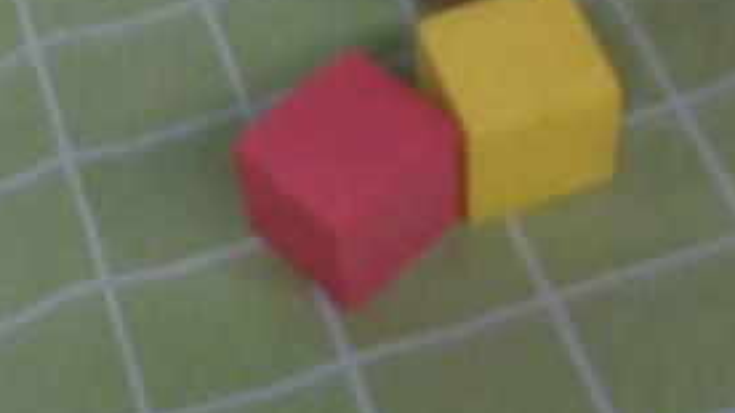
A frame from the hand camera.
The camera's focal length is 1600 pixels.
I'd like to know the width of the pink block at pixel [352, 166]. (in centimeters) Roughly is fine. Around 5cm, I'd say.
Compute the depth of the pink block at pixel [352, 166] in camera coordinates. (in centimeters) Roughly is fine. The pink block at pixel [352, 166] sits about 37cm away.
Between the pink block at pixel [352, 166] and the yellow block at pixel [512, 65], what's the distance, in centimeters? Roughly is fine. 5cm
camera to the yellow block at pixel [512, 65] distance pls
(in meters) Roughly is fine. 0.38m from the camera.
